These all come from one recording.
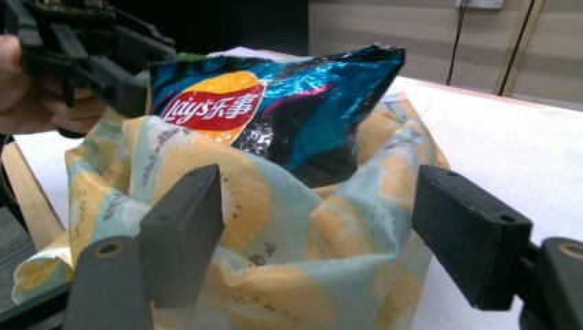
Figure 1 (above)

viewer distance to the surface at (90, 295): 4.8 cm
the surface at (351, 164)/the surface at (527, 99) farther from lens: the surface at (527, 99)
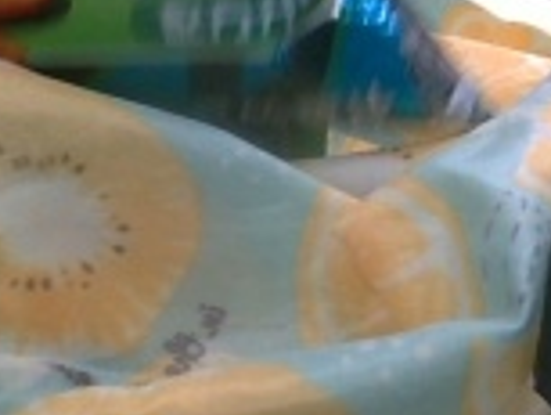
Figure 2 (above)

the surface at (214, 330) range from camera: 12.6 cm
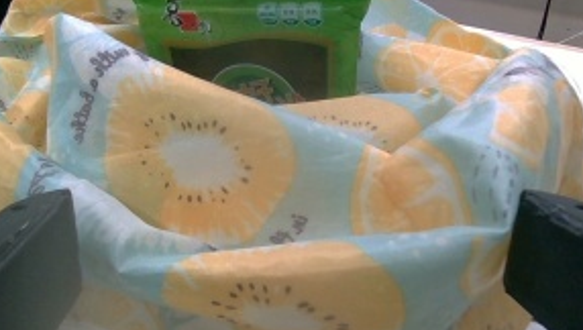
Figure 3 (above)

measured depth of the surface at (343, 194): 9.7 cm
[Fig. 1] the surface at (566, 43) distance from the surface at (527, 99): 24.6 cm
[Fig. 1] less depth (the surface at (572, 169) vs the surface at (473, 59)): the surface at (572, 169)
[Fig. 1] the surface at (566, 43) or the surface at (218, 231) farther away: the surface at (566, 43)
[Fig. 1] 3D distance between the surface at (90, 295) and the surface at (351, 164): 11.6 cm
